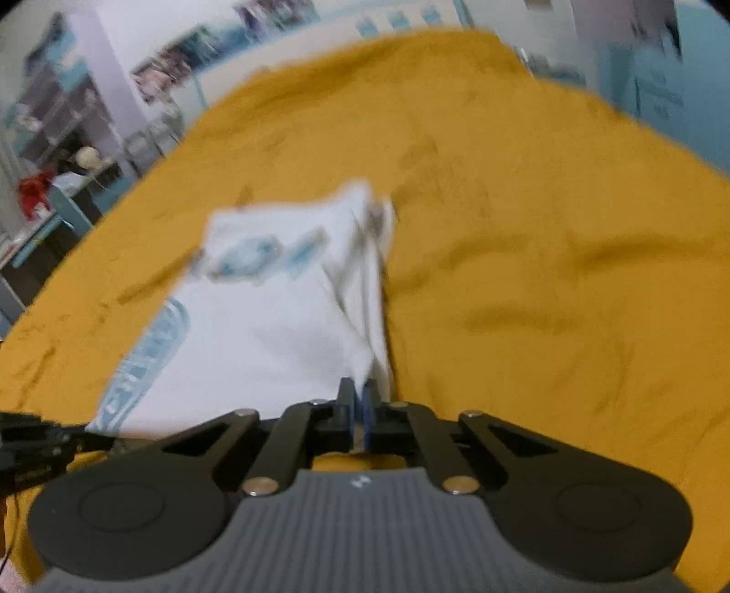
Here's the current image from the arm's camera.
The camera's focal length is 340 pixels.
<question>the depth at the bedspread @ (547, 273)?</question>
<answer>23 cm.</answer>
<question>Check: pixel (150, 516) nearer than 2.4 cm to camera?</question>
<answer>No.</answer>
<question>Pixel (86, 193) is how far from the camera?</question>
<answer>170 cm.</answer>
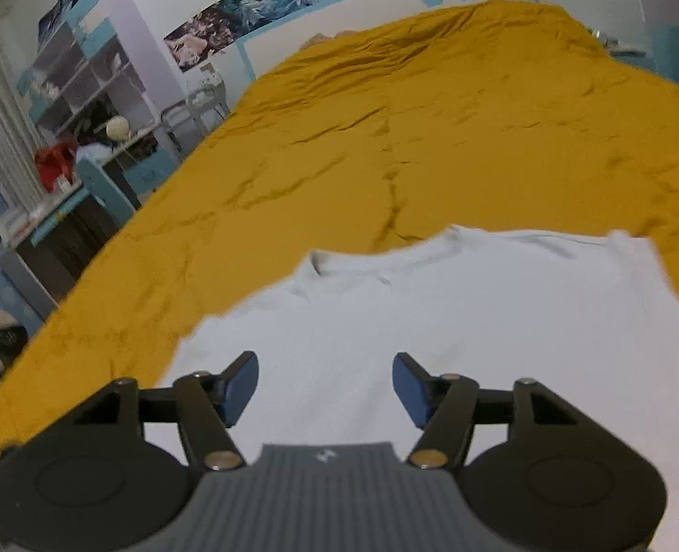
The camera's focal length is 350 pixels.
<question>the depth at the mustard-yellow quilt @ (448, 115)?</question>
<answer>70 cm.</answer>
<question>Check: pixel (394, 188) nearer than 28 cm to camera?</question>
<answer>No.</answer>
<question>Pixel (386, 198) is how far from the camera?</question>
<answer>50 cm.</answer>
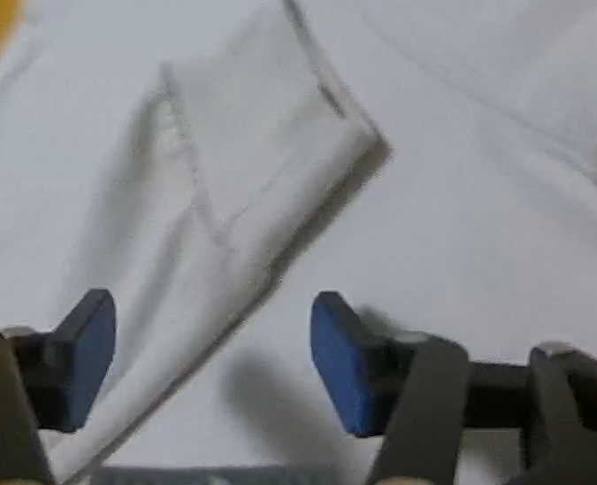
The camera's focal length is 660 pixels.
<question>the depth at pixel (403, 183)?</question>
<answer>19 cm.</answer>
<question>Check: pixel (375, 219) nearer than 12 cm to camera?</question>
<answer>No.</answer>
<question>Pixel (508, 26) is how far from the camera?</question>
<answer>18 cm.</answer>
